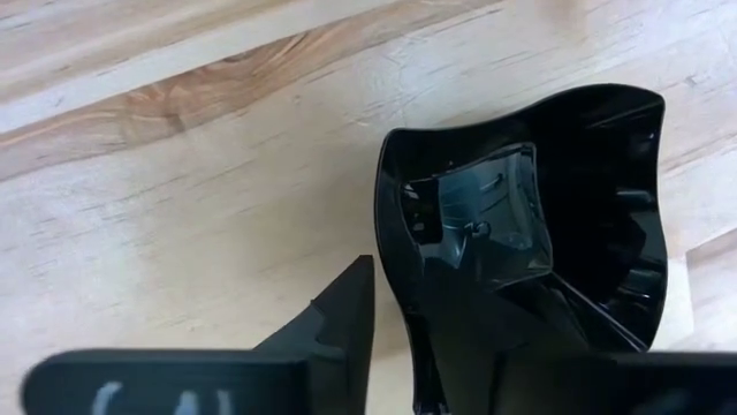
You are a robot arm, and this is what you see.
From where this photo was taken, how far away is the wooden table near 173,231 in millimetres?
114
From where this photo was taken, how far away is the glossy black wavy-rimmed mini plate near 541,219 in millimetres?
116
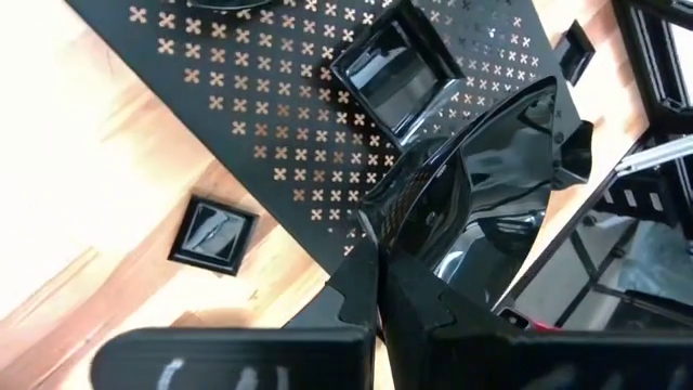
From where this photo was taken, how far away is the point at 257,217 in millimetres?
336
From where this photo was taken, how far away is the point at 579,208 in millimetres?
548
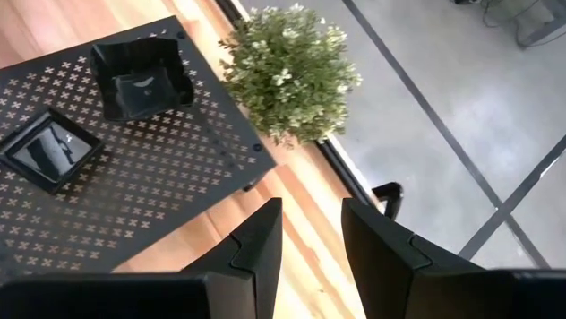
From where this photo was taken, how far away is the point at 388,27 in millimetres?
1967
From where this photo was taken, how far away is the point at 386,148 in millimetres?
1641
